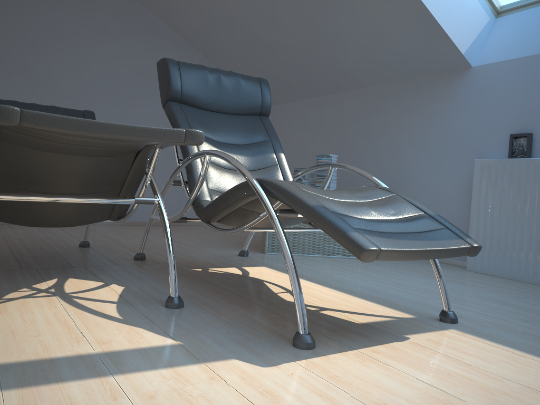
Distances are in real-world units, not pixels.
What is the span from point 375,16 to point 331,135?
151 cm

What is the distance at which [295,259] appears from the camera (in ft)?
11.0

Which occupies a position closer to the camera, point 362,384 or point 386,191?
point 362,384

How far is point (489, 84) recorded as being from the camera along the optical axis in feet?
11.1

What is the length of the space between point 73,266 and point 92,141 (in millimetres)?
1340

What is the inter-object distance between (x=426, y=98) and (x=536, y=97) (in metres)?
0.90

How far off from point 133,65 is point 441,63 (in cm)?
312

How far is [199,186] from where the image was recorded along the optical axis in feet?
7.37

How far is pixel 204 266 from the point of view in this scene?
2890 millimetres

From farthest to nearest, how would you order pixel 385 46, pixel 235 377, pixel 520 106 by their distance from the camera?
pixel 385 46 → pixel 520 106 → pixel 235 377

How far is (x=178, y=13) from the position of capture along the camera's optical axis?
480 cm

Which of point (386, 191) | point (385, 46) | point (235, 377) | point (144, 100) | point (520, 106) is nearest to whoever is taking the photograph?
point (235, 377)

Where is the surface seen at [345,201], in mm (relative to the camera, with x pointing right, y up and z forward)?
(306, 5, 1904)

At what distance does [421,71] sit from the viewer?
3839 millimetres

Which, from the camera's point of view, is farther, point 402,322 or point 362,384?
point 402,322

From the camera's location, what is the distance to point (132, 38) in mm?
4962

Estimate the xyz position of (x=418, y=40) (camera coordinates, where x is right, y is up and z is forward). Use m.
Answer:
(1.12, 1.22, 3.52)

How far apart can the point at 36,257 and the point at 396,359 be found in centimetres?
227

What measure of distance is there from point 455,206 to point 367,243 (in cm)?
241

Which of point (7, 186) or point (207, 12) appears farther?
point (207, 12)

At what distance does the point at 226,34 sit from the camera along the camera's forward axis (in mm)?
4736

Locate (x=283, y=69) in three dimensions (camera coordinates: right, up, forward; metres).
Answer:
(0.14, 1.38, 4.83)

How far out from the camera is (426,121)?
3.84 metres
